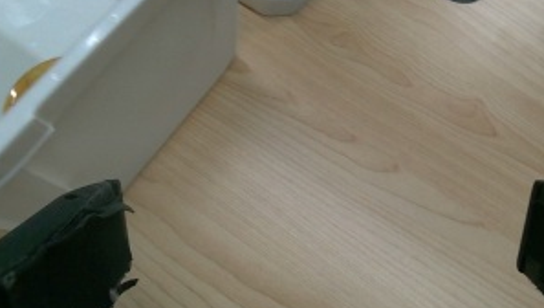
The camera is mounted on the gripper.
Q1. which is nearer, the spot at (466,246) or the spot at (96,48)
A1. The spot at (96,48), I think.

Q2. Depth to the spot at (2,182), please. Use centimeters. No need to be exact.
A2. Roughly 12 centimetres from the viewpoint.

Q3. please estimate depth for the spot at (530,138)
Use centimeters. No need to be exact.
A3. That's 26 centimetres.

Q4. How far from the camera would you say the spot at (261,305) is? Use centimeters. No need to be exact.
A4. Approximately 22 centimetres.

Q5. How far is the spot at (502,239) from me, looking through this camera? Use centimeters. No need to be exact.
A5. It's about 24 centimetres away.

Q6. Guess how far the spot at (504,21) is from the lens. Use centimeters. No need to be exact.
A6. Approximately 29 centimetres.

